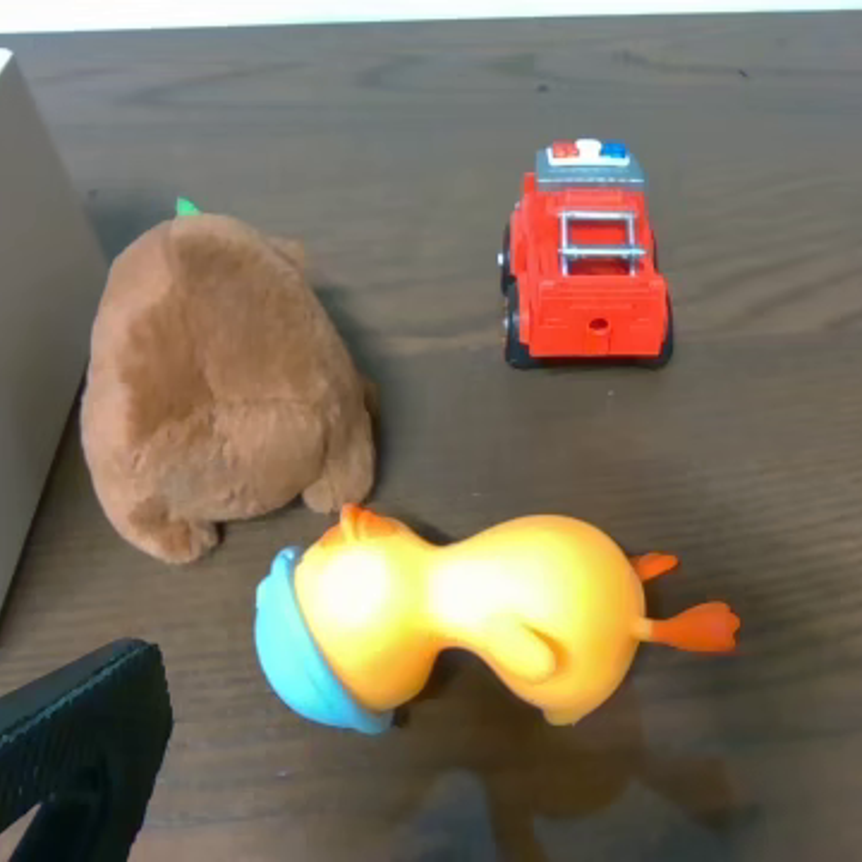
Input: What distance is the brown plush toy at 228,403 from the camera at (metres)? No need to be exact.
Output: 0.22 metres
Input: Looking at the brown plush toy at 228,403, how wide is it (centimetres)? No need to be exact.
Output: 7 centimetres
